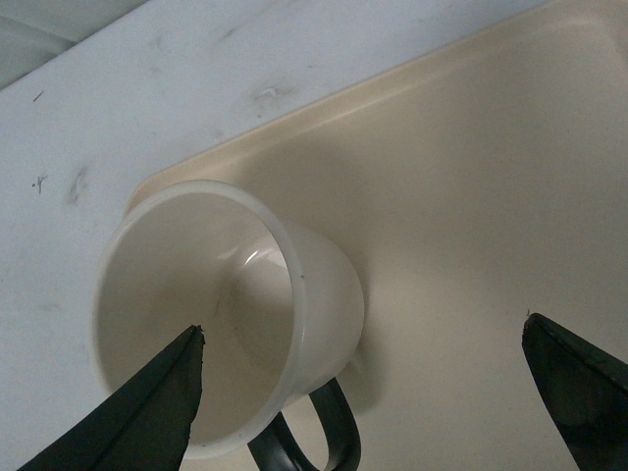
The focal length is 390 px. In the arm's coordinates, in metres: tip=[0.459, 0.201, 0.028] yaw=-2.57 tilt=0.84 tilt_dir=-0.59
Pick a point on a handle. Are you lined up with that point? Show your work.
Handle: at (276, 451)
Spot straight below the gripper: (411, 330)
Gap right in the image ≈ -0.033 m
Gap up in the image ≈ -0.040 m
Image right, in the arm's axes = (cos(yaw), sin(yaw)) = (cos(-2.57), sin(-2.57)) = (-0.841, -0.541)
Image up, in the arm's axes = (-sin(yaw), cos(yaw)) = (0.541, -0.841)
Move = gap right · image right + gap up · image up = -0.033 · (-0.841, -0.541) + (-0.040) · (0.541, -0.841) = (0.006, 0.051) m
New position = tip + move = (0.459, 0.201) + (0.006, 0.051) = (0.465, 0.252) m
Distance to move = √(0.006² + 0.051²) = 0.051 m
Lined up (within 0.02 m)? 0.051 ≥ 0.02, so no
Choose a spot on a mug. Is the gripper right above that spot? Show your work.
Mug: at (201, 255)
Spot straight below the gripper: (411, 330)
Gap right in the image ≈ -0.101 m
Gap up in the image ≈ 0.037 m
Image right, in the arm's axes = (cos(yaw), sin(yaw)) = (cos(-2.57), sin(-2.57)) = (-0.841, -0.541)
Image up, in the arm's axes = (-sin(yaw), cos(yaw)) = (0.541, -0.841)
Move = gap right · image right + gap up · image up = -0.101 · (-0.841, -0.541) + 0.037 · (0.541, -0.841) = (0.105, 0.024) m
New position = tip + move = (0.459, 0.201) + (0.105, 0.024) = (0.564, 0.225) m
Distance to move = √(0.105² + 0.024²) = 0.108 m
Lined up (within 0.02 m)? 0.108 ≥ 0.02, so no
